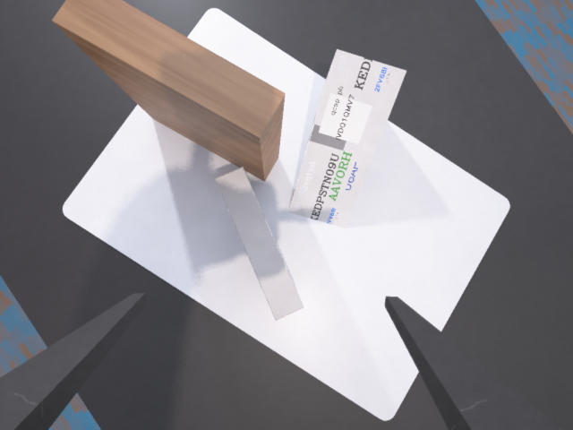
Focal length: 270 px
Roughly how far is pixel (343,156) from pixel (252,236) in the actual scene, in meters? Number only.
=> 0.11
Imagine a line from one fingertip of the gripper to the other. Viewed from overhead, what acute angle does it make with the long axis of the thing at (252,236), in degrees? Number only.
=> 66
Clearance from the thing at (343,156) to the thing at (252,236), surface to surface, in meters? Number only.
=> 0.02
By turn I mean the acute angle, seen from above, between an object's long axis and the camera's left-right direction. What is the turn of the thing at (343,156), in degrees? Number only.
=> 74
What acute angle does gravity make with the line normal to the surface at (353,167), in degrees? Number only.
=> 25
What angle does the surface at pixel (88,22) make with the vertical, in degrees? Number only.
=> 90
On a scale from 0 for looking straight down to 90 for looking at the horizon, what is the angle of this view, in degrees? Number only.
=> 5
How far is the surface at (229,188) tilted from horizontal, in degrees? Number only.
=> 0
